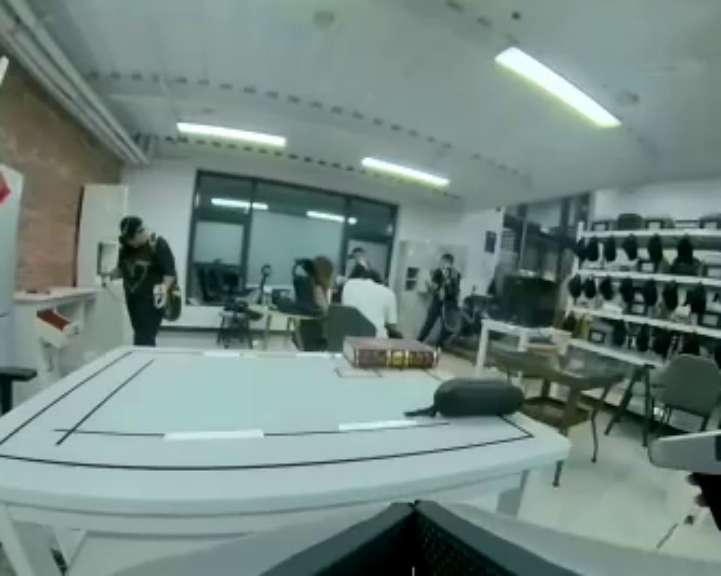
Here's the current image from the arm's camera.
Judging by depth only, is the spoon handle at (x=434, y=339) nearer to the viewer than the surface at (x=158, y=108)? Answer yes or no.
no spoon handle in this image
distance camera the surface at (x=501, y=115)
~121.2 inches
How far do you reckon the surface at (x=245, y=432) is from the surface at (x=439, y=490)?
~10.1 inches
